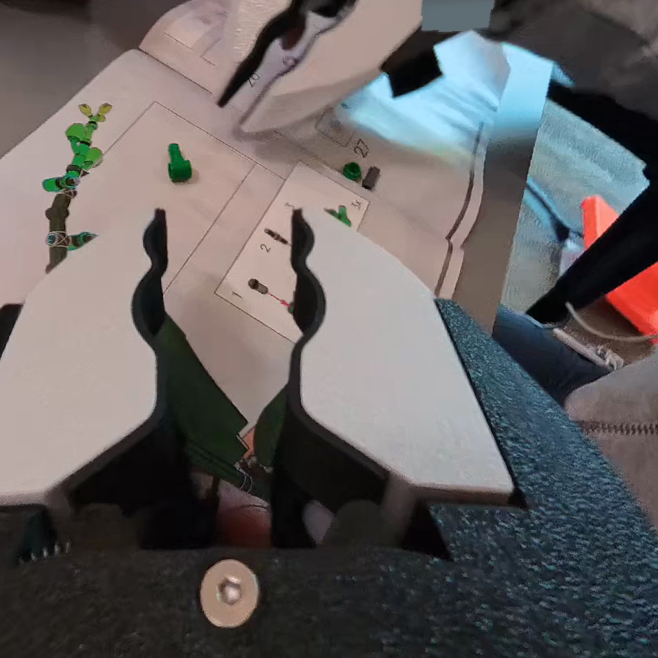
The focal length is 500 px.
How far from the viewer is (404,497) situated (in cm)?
7.0

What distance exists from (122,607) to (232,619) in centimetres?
1.2

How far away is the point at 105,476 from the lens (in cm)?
6.6

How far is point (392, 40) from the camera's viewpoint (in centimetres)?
17.2

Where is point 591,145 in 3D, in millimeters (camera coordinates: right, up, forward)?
(846, 637, 1808)

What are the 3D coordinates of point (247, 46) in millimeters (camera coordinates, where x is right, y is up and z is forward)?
(-30, 103, 167)

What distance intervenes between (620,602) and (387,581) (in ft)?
0.08

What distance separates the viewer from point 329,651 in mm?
52

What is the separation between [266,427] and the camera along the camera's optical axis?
0.544 feet

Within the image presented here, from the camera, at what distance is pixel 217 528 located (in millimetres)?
148

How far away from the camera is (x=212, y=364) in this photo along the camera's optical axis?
0.540 ft

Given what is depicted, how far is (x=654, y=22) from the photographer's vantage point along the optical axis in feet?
0.80

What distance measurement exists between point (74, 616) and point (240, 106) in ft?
0.69

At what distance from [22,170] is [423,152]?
0.19 meters

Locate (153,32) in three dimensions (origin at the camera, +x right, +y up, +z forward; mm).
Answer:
(-81, 137, 201)

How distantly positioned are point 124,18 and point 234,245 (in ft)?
0.44

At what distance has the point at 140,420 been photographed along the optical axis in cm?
7.0
